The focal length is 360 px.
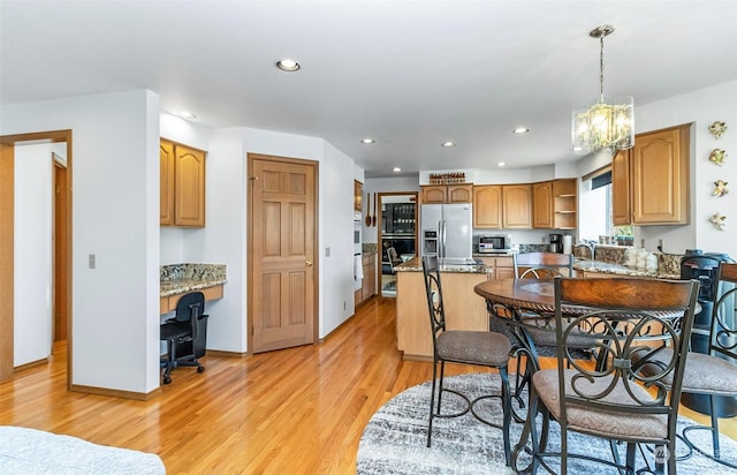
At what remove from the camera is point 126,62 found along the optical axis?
2287mm

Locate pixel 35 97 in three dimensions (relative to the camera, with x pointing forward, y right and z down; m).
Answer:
(2.85, -2.67, -1.12)

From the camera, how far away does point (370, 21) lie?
183cm

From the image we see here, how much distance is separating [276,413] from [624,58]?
327 cm

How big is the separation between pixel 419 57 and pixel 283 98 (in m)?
1.21

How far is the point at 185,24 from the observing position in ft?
6.10

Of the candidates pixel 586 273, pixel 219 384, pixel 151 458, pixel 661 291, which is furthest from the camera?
pixel 586 273

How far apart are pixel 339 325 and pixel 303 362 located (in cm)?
122

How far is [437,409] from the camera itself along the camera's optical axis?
247 cm

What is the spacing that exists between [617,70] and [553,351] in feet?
9.17

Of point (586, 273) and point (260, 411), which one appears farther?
point (586, 273)

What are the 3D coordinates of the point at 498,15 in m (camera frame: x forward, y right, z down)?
(1.78, 0.65, -1.10)

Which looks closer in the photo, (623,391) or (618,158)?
(623,391)

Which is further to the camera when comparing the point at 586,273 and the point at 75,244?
the point at 586,273

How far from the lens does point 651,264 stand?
10.7 ft

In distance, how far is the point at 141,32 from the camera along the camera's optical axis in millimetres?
1934

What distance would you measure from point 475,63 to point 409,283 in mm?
2047

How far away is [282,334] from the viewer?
3895mm

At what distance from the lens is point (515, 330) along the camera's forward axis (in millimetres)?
1992

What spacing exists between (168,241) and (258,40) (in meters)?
2.46

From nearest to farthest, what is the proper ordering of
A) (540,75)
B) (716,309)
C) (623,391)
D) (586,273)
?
1. (623,391)
2. (716,309)
3. (540,75)
4. (586,273)

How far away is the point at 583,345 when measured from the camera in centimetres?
211

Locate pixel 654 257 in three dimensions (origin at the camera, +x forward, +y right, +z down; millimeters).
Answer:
(3273, 2629, 185)
